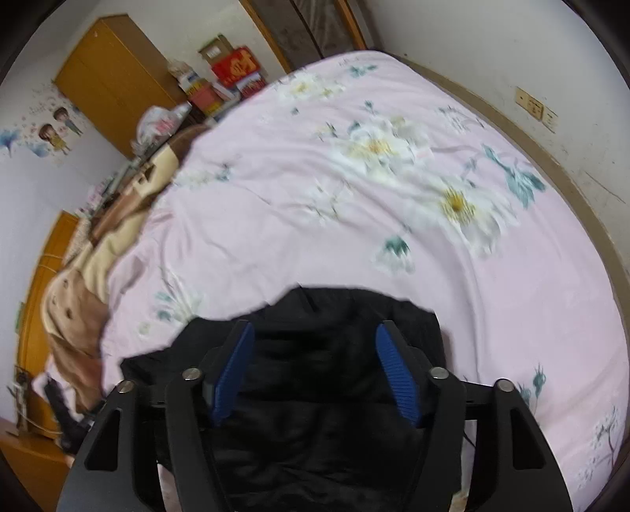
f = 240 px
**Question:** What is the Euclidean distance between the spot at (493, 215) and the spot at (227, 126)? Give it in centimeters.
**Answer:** It comes to 94.9cm.

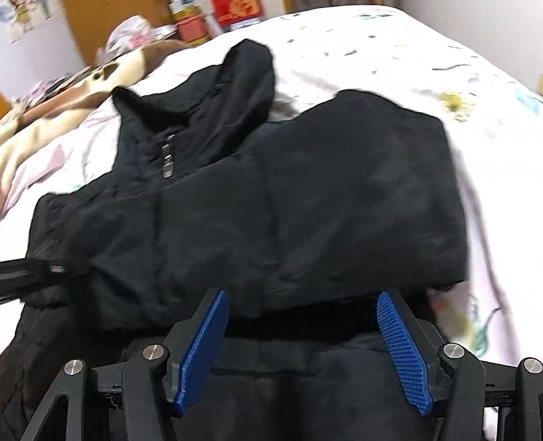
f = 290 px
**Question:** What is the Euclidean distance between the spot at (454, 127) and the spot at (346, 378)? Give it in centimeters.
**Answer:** It comes to 25.6cm.

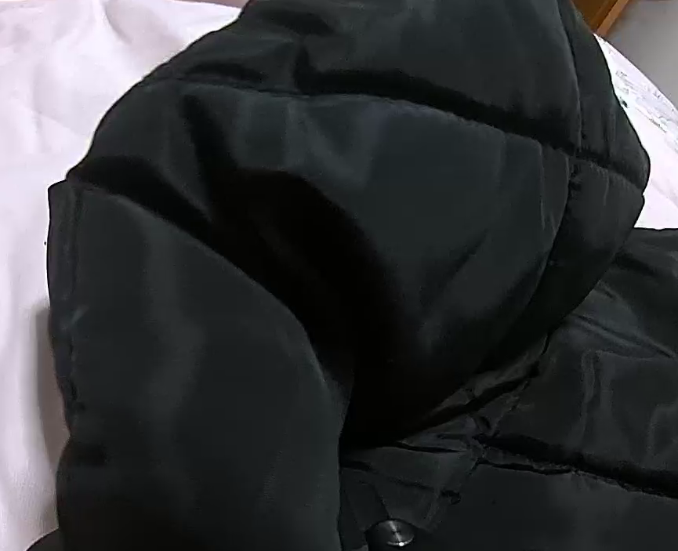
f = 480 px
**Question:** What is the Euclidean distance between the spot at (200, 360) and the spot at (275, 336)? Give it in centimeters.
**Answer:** It comes to 1.4cm.

